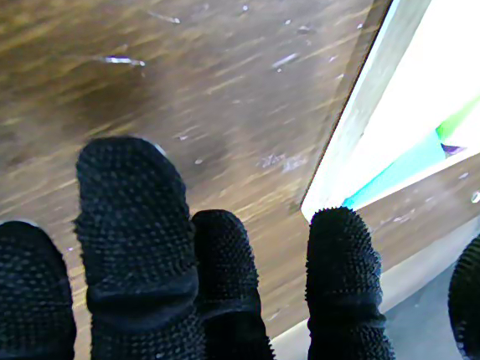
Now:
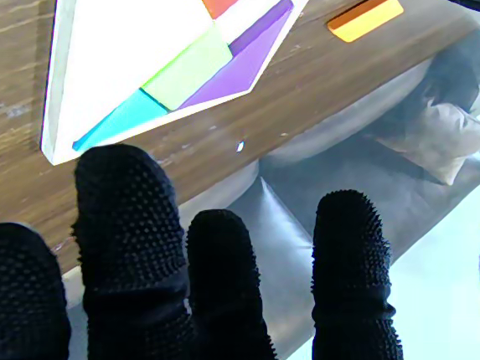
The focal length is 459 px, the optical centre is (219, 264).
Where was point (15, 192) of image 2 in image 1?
[256, 262]
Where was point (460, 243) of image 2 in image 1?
out of view
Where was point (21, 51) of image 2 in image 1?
[325, 83]
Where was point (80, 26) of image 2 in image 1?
[419, 36]
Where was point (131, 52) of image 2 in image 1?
[455, 73]
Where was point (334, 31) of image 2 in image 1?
out of view
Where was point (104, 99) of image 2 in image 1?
[398, 141]
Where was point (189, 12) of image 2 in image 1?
out of view
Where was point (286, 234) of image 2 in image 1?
out of view
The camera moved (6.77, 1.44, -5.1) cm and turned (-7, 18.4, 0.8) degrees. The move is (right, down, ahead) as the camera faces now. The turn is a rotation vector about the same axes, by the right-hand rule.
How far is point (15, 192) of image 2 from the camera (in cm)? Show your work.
Same point in image 1: (256, 262)
Lens distortion: small
Without the rotation = (256, 262) rotated by (7, -18.4, -0.8) degrees = (105, 205)
Parallax in x = 105 − 15 = 90 px
Pixels from centre = 105 − 219 = -114 px
Depth = (focal length × move right − pixels from centre × move ahead) ÷ parallax = (459 × 6.77 − (-114) × (-5.1)) ÷ 90 = (3107.43 − 581.4) ÷ 90 = 2526.03 ÷ 90 = 28.1 cm
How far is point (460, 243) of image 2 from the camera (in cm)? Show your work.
Same point in image 1: out of view, so can't triangulate
Depth ≈ 71.4 cm
